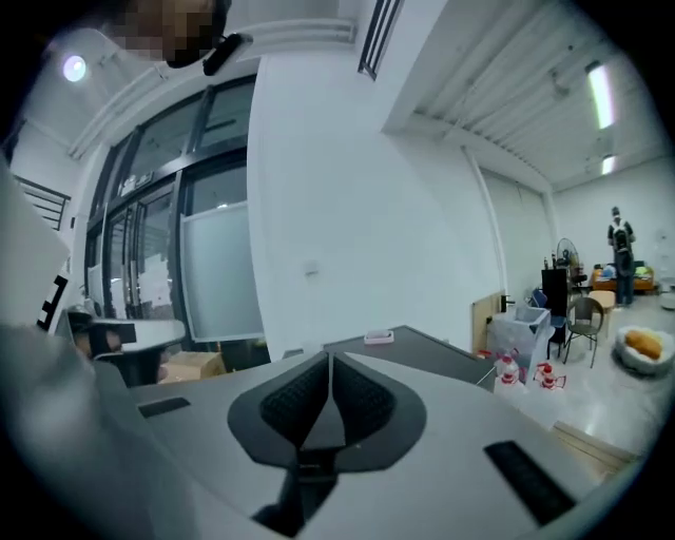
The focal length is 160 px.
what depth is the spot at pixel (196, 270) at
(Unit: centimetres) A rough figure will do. 115 cm
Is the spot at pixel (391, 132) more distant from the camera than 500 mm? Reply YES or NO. YES
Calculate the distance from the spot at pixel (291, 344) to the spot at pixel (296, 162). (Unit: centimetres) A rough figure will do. 125 cm
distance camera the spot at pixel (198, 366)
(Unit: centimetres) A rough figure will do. 78 cm
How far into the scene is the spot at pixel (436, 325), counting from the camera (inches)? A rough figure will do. 42 in
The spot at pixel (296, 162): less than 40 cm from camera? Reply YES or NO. NO
